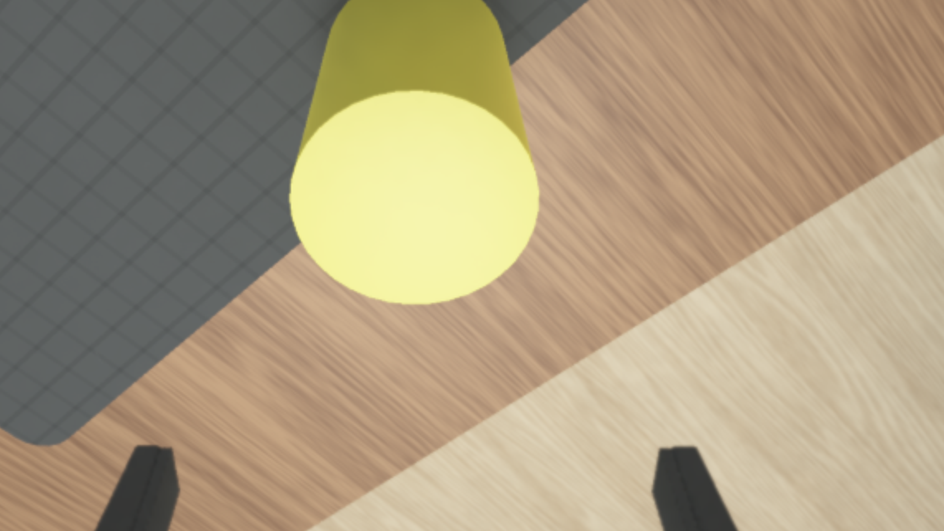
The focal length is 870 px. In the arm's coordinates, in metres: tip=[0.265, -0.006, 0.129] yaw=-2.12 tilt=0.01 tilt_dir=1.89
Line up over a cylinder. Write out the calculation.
Cylinder: pixel (415, 146)
Where the gripper would land: (416, 200)
Gap right in the picture ≈ 0.001 m
Gap up in the picture ≈ 0.014 m
Picture right, in the arm's axes = (cos(yaw), sin(yaw)) = (cos(-2.12), sin(-2.12)) = (-0.522, -0.853)
Picture up, in the arm's axes = (-sin(yaw), cos(yaw)) = (0.853, -0.522)
Move = gap right × picture right + gap up × picture up = 0.001 × (-0.522, -0.853) + 0.014 × (0.853, -0.522) = (0.011, -0.008) m
Target = tip + move = (0.265, -0.006) + (0.011, -0.008) = (0.276, -0.014) m
Length of the move = √(0.011² + (-0.008)²) = 0.014 m
Lined up before moving (within 0.02 m)? 0.014 < 0.02, so yes
